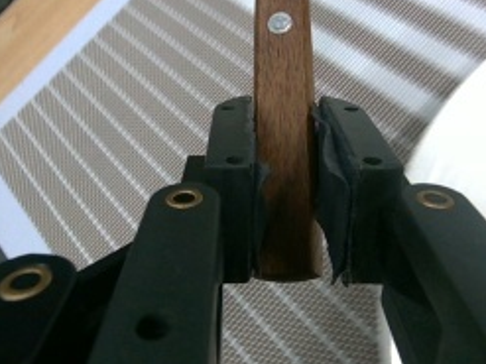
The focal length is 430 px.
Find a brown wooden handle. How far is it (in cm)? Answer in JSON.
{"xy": [290, 248], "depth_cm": 9.3}
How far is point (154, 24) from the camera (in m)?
0.23
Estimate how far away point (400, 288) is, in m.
0.08
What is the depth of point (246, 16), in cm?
21.7
